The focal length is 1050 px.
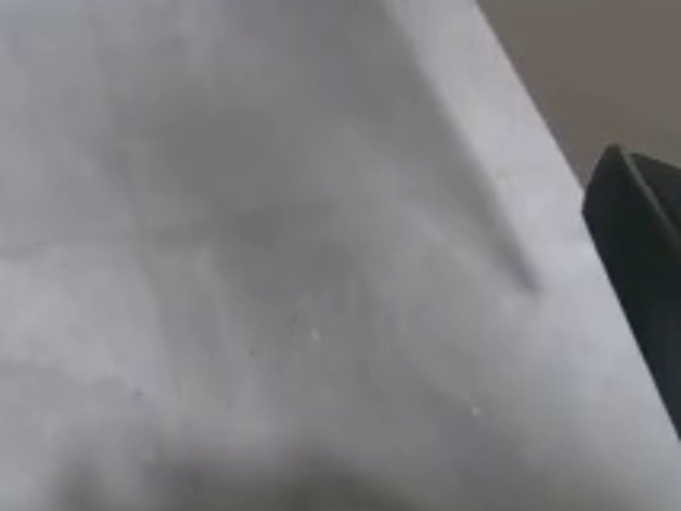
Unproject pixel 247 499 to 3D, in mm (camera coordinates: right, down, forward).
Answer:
(-71, 181, 777)

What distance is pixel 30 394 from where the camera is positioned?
743 millimetres

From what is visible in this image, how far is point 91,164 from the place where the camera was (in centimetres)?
81.8

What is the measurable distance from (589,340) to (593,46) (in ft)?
0.91

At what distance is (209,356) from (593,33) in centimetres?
35.6

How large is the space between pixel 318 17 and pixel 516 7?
20.0 centimetres

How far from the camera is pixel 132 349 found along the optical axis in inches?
30.78

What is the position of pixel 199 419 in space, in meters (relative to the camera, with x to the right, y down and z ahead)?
(-0.108, 0.124, 0.784)

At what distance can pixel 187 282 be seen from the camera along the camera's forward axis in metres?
0.82

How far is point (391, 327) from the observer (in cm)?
86.9

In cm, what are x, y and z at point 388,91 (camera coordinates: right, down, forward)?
(3.7, -14.4, 93.3)

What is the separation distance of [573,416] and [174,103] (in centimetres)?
41.4

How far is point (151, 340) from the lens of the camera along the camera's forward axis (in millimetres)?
790

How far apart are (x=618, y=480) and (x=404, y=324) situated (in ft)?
0.69

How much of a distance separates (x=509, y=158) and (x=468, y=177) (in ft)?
0.15

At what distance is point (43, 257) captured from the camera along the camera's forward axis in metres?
0.78

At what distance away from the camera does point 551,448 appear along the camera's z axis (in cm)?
88.1

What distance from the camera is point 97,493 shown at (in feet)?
2.42
